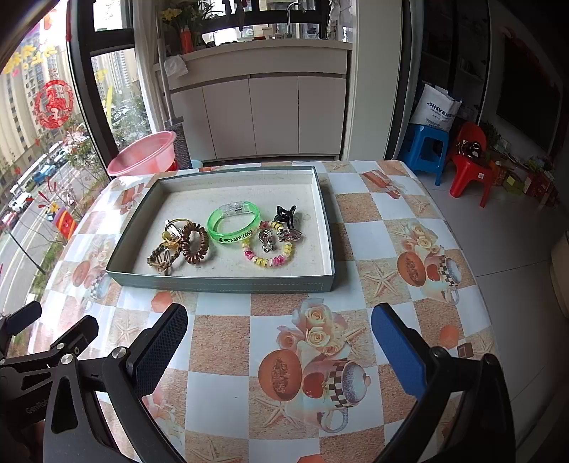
Between the blue stool at (427, 147) and the grey-green shallow tray at (220, 284), what's closest to the camera?
=> the grey-green shallow tray
Is the distance from the camera to the surface at (179, 301) smaller than the distance from the camera to the surface at (361, 123)? Answer yes or no.
=> yes
The pink basin at (143, 152) is how far from the camera in millimetres?
=> about 987 mm
Of the two, the surface at (127, 86) and the surface at (432, 345), which one is farther back?
=> the surface at (127, 86)
